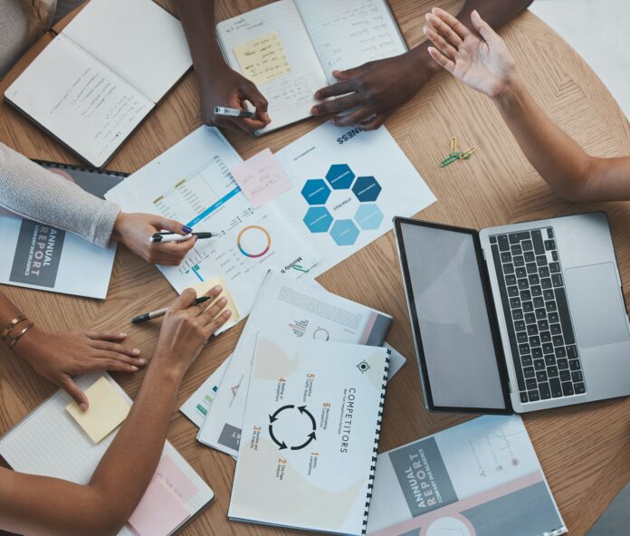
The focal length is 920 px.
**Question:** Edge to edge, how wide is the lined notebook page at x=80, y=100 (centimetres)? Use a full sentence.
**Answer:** The breadth of the lined notebook page at x=80, y=100 is about 13.2 cm.

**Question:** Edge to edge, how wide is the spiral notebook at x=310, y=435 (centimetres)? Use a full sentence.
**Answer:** The breadth of the spiral notebook at x=310, y=435 is about 20.4 cm.

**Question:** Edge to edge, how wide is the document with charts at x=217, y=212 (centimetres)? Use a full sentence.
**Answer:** The breadth of the document with charts at x=217, y=212 is about 21.8 cm.

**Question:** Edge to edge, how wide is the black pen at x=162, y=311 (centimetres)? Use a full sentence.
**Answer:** The breadth of the black pen at x=162, y=311 is about 1.1 cm.

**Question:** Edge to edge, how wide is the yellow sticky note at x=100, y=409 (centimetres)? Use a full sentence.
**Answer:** The breadth of the yellow sticky note at x=100, y=409 is about 7.9 cm.

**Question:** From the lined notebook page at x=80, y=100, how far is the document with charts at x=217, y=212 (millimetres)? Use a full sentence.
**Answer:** The document with charts at x=217, y=212 lies at a distance from the lined notebook page at x=80, y=100 of about 281 mm.

